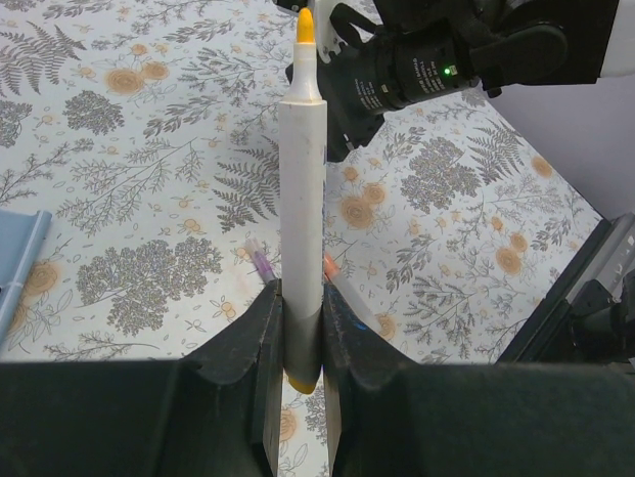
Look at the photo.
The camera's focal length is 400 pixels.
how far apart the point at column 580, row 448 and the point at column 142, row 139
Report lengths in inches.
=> about 18.7 inches
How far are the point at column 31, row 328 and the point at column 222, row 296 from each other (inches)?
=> about 6.3 inches
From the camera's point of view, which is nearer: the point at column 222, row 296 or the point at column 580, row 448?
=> the point at column 580, row 448
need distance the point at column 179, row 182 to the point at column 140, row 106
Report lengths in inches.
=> about 4.3 inches
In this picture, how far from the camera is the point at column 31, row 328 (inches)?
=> about 12.7 inches
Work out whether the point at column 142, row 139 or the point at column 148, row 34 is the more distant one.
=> the point at column 148, row 34
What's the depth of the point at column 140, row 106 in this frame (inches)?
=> about 17.9 inches
